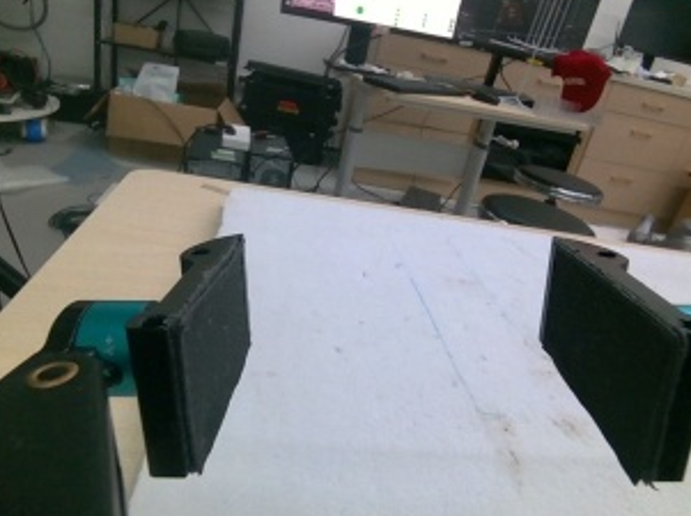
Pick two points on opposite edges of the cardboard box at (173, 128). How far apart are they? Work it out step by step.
Real span ~ 28.9 cm
Edge pixels: (172, 161), (175, 104)
Span in pixels = sqrt((175 - 172)**2 + (161 - 104)**2) = 57 px
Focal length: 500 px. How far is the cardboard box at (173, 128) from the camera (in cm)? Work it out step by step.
Distance = focal length * real span / span in pixels = 500 * 28.9 / 57 = 253.5 cm
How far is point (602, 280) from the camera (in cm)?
8.5
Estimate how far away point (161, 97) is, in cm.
249.6
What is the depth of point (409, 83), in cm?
162.7
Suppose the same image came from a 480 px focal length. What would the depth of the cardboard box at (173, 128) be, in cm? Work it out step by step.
Distance = focal length * real span / span in pixels = 480 * 28.9 / 57 = 243.4 cm
